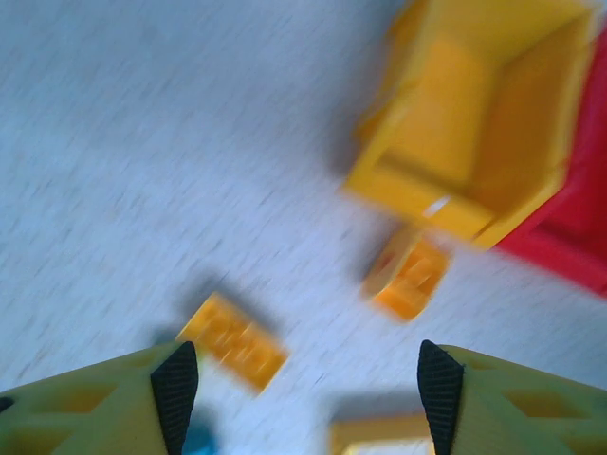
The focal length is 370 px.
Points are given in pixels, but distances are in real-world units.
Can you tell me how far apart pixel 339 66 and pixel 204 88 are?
10.3cm

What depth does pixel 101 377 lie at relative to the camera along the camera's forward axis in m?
0.070

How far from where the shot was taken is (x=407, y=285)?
0.238 m

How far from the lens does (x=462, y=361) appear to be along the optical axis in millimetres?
76

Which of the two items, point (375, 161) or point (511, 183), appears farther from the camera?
point (511, 183)

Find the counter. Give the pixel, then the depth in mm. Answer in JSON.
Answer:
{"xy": [141, 141], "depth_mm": 242}

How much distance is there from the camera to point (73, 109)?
0.233 meters

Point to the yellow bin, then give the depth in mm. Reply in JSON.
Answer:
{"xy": [417, 186], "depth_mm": 240}

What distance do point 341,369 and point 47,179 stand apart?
231 millimetres

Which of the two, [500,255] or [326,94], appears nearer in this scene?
[326,94]

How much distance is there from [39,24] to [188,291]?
19.5 centimetres

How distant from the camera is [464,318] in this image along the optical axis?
29.2 centimetres

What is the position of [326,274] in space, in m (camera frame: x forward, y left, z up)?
(0.267, -0.017, -0.034)

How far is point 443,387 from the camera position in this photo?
0.254 ft

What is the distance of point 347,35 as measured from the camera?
286mm

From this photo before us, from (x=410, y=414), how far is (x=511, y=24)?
0.986 feet

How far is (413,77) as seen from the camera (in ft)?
0.672

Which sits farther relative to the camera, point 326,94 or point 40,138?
point 326,94

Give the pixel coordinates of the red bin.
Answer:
(569, 238)

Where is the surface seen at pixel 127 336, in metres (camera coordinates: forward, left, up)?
(0.231, 0.111, -0.069)
